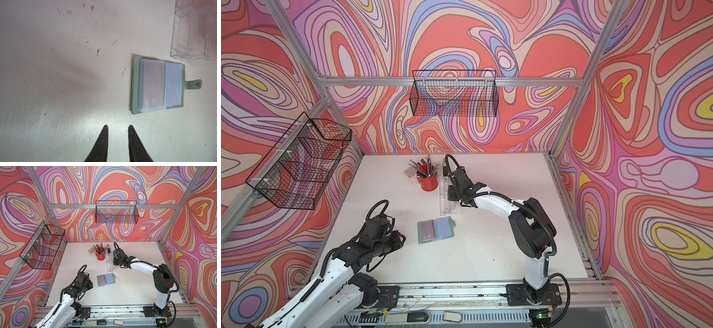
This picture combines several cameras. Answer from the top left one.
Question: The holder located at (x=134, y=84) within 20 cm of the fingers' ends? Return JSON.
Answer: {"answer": true}

